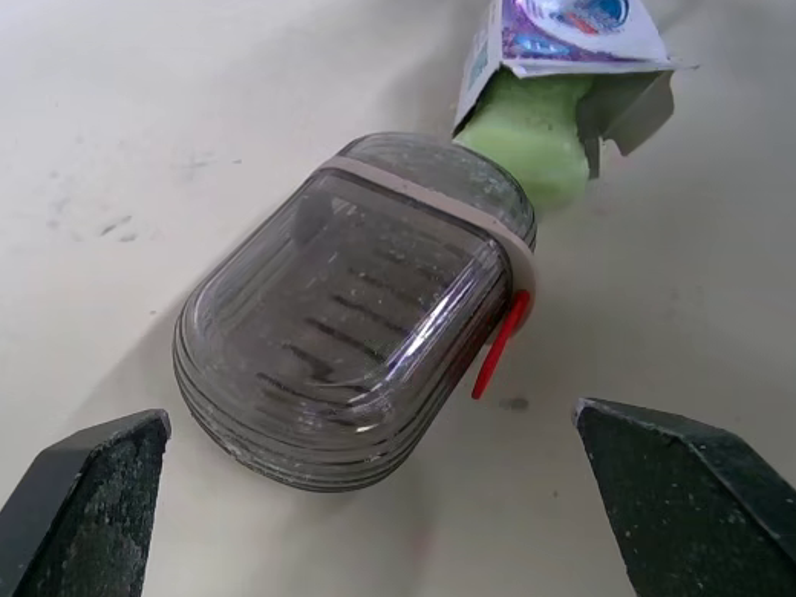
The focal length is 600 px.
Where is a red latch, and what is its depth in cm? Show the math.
Location: (496, 346)
Edges: (474, 399), (528, 290)
Size in pixels = sqrt((528 - 474)^2 + (399 - 290)^2) = 122 px
True size ≈ 3.2 cm
Depth = focal length * true size / size in pixels = 600 * 3.2 / 122 = 15.7 cm
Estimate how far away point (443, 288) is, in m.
0.14
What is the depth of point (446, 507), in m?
0.14
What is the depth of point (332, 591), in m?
0.13
